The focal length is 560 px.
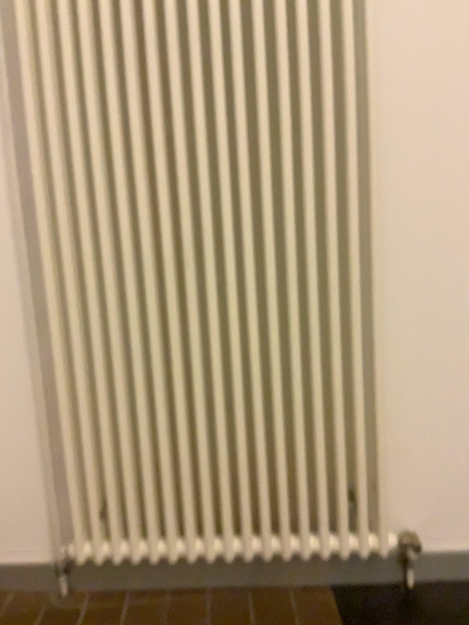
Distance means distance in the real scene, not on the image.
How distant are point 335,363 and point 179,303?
391mm

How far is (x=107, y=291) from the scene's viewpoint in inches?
52.0

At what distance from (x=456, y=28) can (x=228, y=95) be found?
1.75ft

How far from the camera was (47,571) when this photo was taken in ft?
4.91

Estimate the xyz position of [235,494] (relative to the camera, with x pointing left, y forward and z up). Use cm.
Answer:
(0, 143, -47)

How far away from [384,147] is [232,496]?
932mm

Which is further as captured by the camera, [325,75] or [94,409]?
[94,409]

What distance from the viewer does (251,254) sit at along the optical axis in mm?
1307

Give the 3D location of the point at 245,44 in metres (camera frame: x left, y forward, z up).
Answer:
(-0.02, 1.17, 0.56)

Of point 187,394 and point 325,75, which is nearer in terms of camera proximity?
point 325,75

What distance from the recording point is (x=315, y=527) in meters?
1.35

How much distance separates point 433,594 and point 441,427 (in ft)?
1.32

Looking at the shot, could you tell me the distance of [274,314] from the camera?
1262 millimetres

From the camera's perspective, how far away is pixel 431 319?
134 centimetres

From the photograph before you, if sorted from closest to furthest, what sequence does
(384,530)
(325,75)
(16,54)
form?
1. (325,75)
2. (16,54)
3. (384,530)

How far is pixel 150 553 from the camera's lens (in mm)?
1450

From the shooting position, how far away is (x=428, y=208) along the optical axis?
130 cm

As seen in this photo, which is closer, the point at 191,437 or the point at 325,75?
the point at 325,75

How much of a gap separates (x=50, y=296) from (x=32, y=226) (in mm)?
175

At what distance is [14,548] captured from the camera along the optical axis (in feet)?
4.95

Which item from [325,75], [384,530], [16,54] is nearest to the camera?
[325,75]

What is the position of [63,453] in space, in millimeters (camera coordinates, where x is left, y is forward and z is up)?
(434, 1418, -356)

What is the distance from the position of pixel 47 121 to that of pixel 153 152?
25 centimetres
